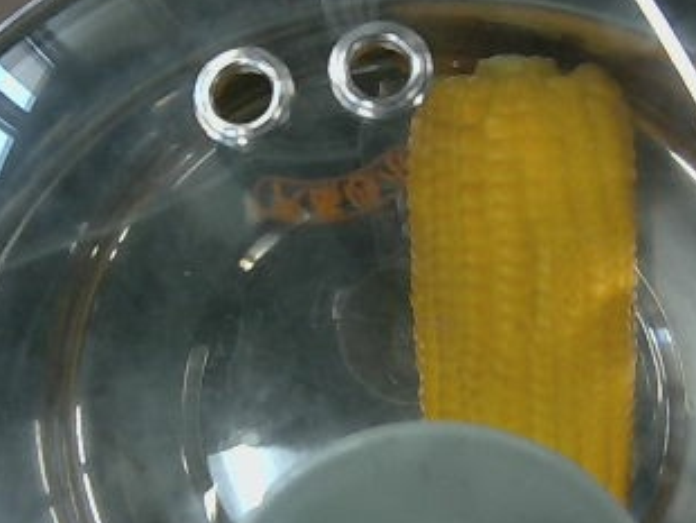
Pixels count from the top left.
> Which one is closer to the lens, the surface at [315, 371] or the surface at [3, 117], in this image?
That would be the surface at [3, 117].
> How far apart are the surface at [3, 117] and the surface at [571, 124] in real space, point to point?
My estimate is 0.11 metres.
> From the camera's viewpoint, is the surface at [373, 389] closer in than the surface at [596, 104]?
no
